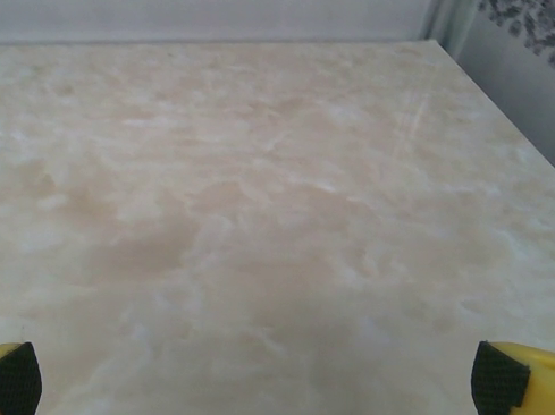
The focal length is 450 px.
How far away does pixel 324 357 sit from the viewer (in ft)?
0.717

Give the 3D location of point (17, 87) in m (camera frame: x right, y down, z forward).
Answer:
(-0.215, -0.099, 0.354)

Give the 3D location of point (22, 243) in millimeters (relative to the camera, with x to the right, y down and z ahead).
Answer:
(-145, 20, 246)

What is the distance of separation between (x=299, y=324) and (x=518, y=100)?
1.049ft

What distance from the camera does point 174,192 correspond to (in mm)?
288

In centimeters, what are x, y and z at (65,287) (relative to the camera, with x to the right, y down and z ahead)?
(-11.2, 4.2, 23.0)

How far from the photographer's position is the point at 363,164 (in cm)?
32.7

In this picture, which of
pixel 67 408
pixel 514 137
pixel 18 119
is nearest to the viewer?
pixel 67 408

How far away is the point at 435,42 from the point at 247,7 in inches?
8.15

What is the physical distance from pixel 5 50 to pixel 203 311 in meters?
0.334

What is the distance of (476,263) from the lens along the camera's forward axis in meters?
0.271

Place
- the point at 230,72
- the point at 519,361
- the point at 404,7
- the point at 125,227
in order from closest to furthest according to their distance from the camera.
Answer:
1. the point at 519,361
2. the point at 125,227
3. the point at 230,72
4. the point at 404,7

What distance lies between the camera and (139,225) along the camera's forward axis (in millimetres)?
266

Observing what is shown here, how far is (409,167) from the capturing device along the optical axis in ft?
1.085

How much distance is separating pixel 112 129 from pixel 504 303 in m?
0.282

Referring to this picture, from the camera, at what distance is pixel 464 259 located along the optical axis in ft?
0.895

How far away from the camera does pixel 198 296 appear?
0.772 ft

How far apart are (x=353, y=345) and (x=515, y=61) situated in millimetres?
337

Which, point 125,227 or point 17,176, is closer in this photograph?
point 125,227

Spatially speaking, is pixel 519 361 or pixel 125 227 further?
pixel 125 227

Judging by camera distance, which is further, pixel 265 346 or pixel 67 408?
pixel 265 346

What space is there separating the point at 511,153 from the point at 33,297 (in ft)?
1.136

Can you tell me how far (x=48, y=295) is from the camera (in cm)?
22.5
